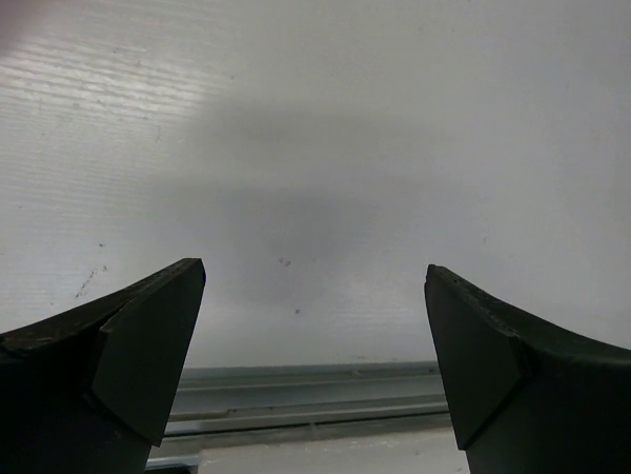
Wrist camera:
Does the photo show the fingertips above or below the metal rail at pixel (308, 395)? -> above
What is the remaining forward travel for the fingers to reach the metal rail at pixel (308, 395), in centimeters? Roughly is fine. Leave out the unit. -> 2
